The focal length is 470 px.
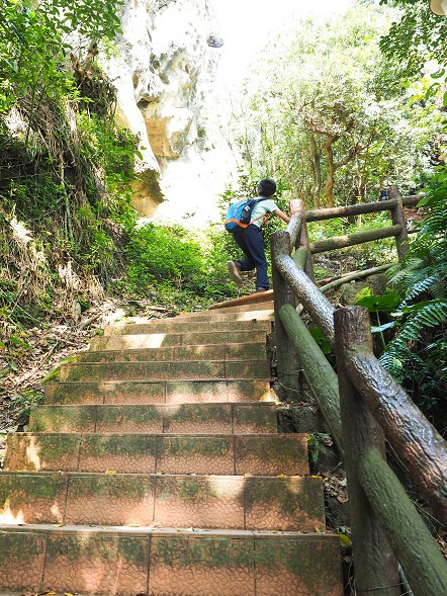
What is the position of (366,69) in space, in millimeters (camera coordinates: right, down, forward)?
(3873, -6214, 12848)

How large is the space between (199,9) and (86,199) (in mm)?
15820

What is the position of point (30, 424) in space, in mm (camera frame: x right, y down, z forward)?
(-1271, 831, 3068)

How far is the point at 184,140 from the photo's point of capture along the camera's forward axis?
16.0m

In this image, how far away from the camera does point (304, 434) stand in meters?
2.53

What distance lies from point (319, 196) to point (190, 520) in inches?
498

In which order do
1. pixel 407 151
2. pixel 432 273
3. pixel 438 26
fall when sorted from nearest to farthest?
pixel 432 273
pixel 438 26
pixel 407 151

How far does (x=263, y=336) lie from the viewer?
3.98 meters

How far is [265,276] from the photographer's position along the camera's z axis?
6.14 meters

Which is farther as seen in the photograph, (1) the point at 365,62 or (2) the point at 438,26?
(1) the point at 365,62

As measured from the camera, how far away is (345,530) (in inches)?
86.0

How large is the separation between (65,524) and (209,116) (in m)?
18.5

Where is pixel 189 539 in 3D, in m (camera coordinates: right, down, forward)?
(-0.15, 1.02, 2.01)

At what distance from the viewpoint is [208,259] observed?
9559 mm

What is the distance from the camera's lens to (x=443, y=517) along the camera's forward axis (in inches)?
43.9

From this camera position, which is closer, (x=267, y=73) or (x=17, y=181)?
(x=17, y=181)

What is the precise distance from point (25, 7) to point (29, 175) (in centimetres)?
199

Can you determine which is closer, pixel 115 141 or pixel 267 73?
pixel 115 141

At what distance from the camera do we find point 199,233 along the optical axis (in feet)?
38.2

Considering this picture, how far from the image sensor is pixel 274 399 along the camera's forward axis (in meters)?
3.05

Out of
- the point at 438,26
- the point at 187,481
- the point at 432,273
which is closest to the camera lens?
the point at 187,481

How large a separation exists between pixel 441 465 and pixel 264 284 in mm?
4951

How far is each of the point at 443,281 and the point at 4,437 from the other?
3.15 meters
